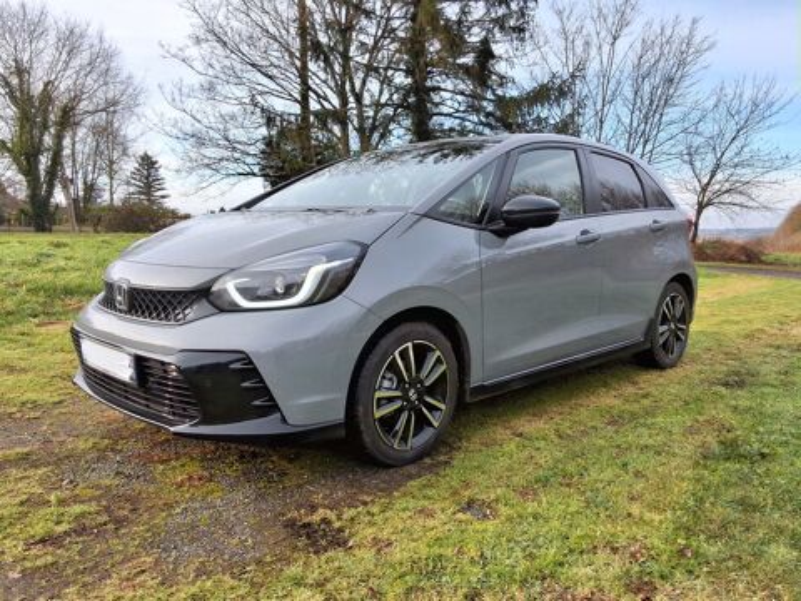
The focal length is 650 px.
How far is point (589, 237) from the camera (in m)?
3.458
